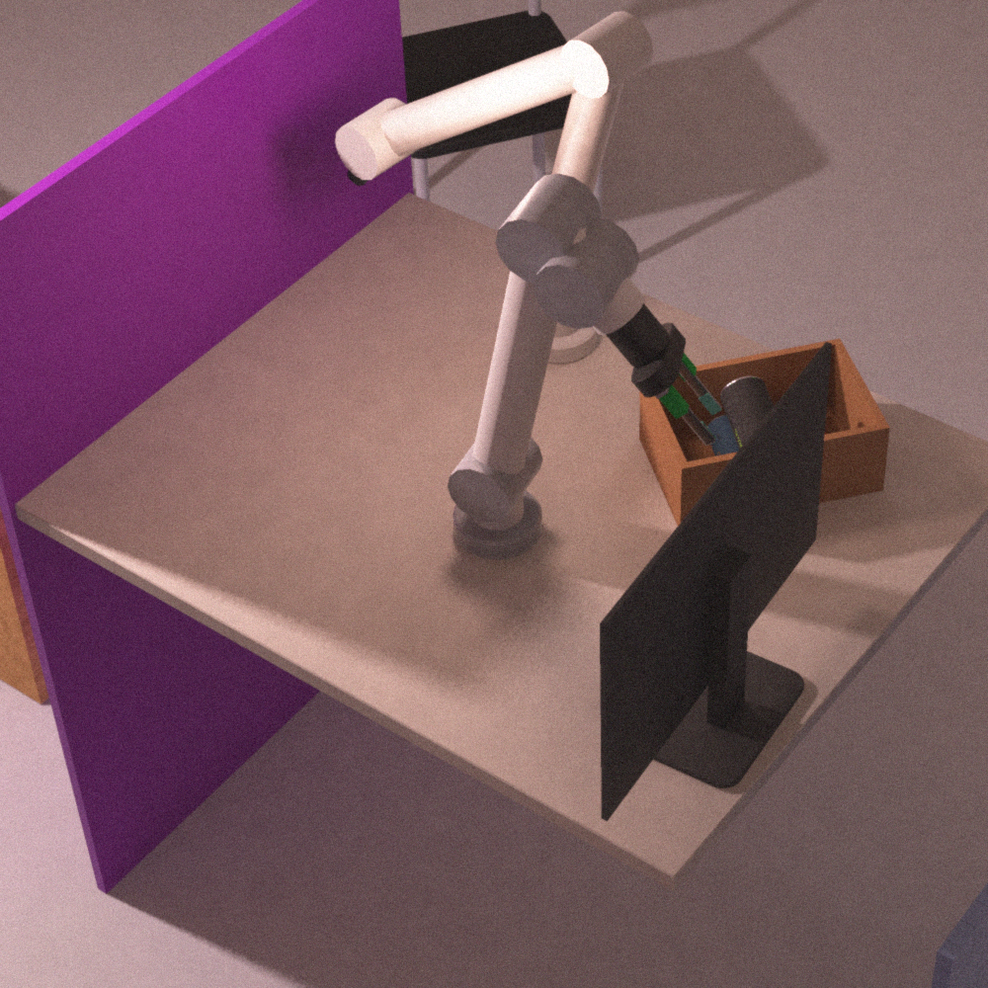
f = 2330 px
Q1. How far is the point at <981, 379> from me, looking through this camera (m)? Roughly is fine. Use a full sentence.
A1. Looking through the camera, the point at <981, 379> is about 4.8 meters away.

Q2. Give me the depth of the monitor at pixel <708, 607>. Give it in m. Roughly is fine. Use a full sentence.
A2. Relative to the camera, the monitor at pixel <708, 607> sits at a depth of 2.8 meters.

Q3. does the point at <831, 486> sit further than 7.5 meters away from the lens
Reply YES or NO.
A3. NO

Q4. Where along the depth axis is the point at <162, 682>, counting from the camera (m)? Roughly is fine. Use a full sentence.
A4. The scene depth at the point at <162, 682> is 3.8 meters.

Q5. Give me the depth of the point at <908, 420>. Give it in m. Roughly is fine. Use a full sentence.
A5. The picture puts the point at <908, 420> at a depth of 3.4 meters.

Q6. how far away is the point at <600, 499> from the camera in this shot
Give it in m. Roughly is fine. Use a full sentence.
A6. The estimated depth of the point at <600, 499> from the camera is 3.3 meters.

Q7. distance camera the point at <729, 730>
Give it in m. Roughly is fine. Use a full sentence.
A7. From where the picture was taken, the point at <729, 730> is about 3.0 meters away.

